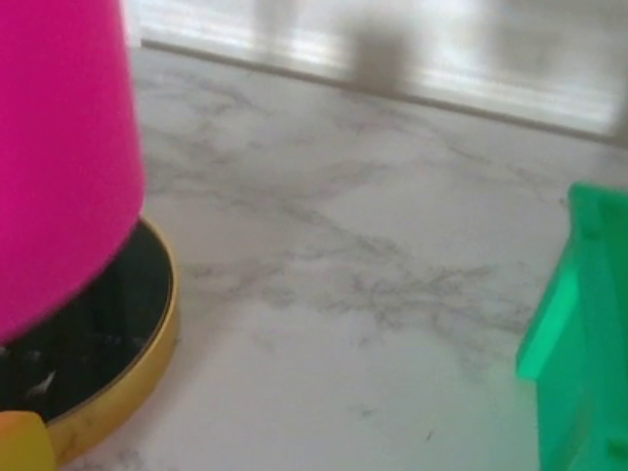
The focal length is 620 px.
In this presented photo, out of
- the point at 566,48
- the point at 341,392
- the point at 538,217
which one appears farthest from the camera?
the point at 566,48

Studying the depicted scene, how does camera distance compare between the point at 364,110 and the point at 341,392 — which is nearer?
the point at 341,392

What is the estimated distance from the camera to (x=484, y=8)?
43.0cm

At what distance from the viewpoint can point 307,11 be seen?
0.46 metres

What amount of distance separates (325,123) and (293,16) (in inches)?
3.97

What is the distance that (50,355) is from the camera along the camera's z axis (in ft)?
0.75

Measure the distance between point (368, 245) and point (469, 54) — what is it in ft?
0.68

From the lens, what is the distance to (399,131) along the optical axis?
0.43 m

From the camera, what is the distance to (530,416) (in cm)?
24.7

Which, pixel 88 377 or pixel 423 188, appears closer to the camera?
pixel 88 377

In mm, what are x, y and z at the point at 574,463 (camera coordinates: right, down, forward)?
(69, 61, 159)

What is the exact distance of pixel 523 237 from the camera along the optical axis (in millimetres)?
343

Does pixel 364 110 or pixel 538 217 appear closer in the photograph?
pixel 538 217

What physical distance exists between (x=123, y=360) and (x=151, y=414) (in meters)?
0.02

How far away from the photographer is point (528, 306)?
299 mm

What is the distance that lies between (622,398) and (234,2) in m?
0.41

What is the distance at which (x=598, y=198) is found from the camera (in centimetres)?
23.2

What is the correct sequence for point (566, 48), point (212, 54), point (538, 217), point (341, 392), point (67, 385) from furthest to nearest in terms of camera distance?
point (212, 54) > point (566, 48) > point (538, 217) > point (341, 392) > point (67, 385)

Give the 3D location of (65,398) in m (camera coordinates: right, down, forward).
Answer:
(-0.084, 0.056, 0.215)

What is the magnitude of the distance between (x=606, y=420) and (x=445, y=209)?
0.21 m

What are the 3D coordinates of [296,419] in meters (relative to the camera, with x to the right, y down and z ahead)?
(-0.007, 0.071, 0.238)

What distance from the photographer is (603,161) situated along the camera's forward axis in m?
0.42

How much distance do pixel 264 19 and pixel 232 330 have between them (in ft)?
0.95
